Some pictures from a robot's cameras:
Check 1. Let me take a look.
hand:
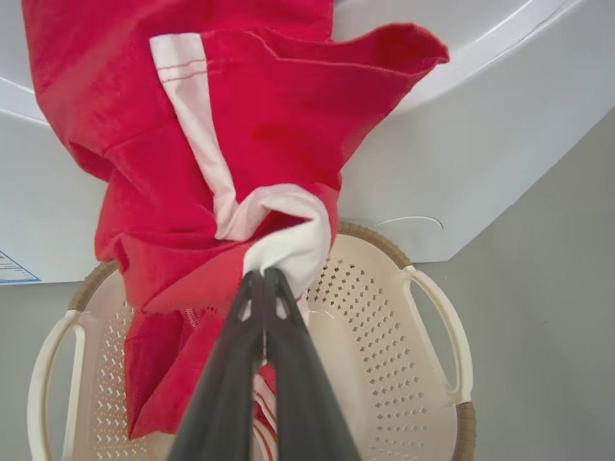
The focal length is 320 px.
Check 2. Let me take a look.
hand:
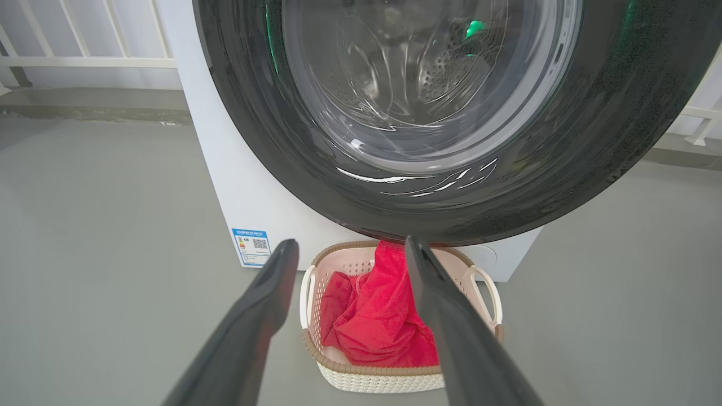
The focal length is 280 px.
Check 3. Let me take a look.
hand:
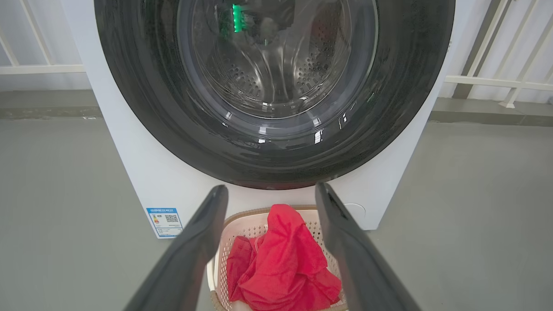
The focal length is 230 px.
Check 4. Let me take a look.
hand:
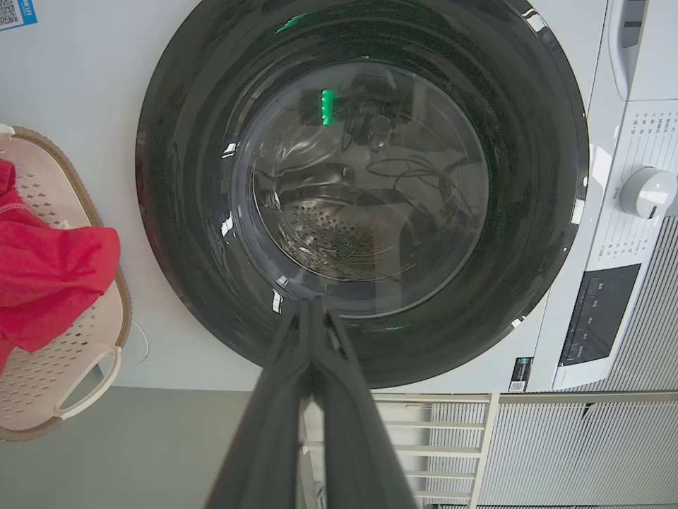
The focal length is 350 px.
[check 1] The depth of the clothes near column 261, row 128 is 14.1 centimetres.
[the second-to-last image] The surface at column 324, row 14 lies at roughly 31.4 centimetres from the camera.
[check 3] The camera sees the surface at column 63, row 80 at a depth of 98.9 centimetres.
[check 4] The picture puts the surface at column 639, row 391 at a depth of 108.9 centimetres.
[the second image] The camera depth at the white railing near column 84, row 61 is 97.4 centimetres.
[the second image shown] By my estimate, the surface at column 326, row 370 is 35.5 centimetres from the camera.
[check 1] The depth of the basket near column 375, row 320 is 32.0 centimetres.
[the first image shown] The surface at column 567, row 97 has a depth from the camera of 22.4 centimetres.
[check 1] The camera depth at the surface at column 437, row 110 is 21.6 centimetres.
